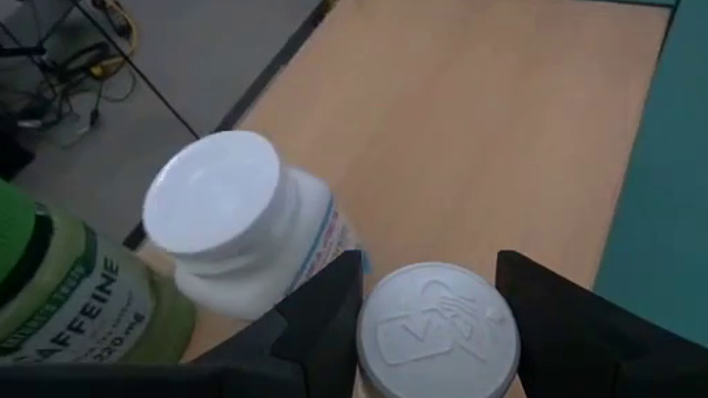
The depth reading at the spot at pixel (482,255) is 6.8 in.
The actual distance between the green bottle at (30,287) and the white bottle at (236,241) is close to 2.5 in.
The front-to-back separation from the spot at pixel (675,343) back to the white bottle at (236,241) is 2.3 in.
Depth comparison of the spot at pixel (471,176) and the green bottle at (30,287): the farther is the spot at pixel (471,176).
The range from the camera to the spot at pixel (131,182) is 70.2 in.
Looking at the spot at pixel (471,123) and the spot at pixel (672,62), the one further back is the spot at pixel (672,62).
